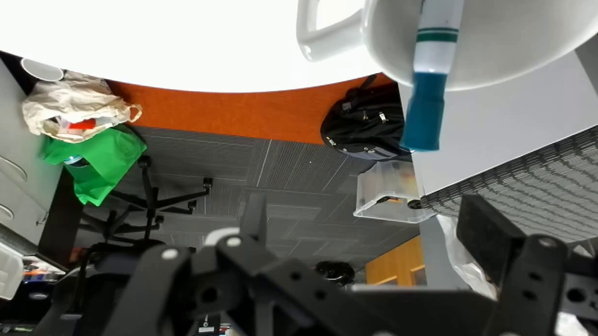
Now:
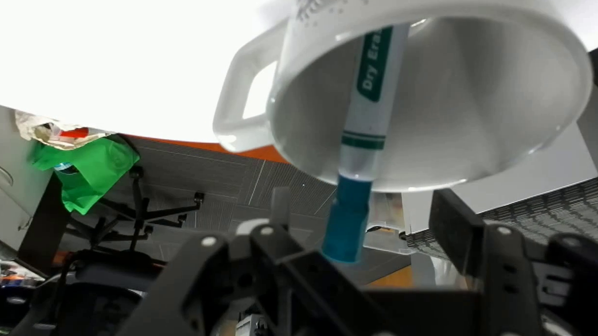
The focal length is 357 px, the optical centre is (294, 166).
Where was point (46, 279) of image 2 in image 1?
[66, 273]
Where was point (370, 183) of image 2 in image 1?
[445, 76]
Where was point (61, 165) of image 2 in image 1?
[71, 158]
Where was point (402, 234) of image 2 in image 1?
[412, 202]
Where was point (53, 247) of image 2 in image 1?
[70, 241]
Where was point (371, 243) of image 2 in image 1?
[381, 214]
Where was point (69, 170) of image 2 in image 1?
[79, 163]
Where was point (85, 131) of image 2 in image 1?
[93, 122]
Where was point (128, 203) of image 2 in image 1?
[138, 194]
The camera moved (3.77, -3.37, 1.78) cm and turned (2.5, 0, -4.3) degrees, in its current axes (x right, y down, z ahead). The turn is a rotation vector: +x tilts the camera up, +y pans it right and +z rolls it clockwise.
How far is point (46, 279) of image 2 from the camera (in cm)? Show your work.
Same point in image 1: (66, 273)
Lens distortion: small
Corrected for the turn = (66, 273) rotated by (-2.5, 0, 4.3) degrees = (55, 272)
Parallax in x = 55 − 46 = 9 px, too small to triangulate
Depth by eye ≈ 194.4 cm
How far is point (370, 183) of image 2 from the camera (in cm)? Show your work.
Same point in image 1: (445, 76)
Lens distortion: small
Corrected for the turn = (445, 76) rotated by (-2.5, 0, 4.3) degrees = (449, 104)
Parallax in x = 449 − 370 = 79 px
Pixels from centre = 449 − 294 = 155 px
Depth = (focal length × move right − pixels from centre × move ahead) / parallax = (357 × 3.77 − 155 × 1.78) / 79 = (1345.89 − 275.9) / 79 = 1069.99 / 79 = 13.5 cm
